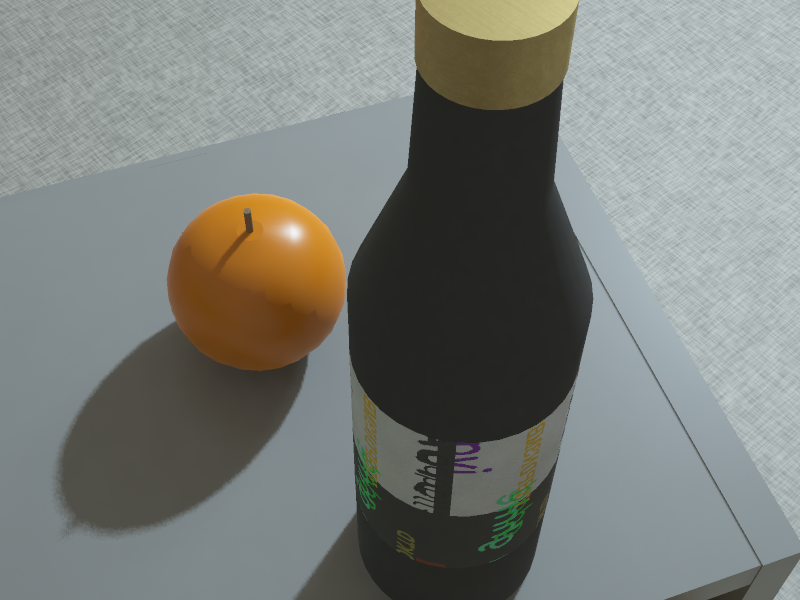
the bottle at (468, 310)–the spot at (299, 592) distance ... 16.6 cm
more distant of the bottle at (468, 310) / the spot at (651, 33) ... The spot at (651, 33)
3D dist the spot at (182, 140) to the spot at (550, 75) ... 97.7 cm
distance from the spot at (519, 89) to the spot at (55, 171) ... 98.4 cm
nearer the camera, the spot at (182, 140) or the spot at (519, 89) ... The spot at (519, 89)
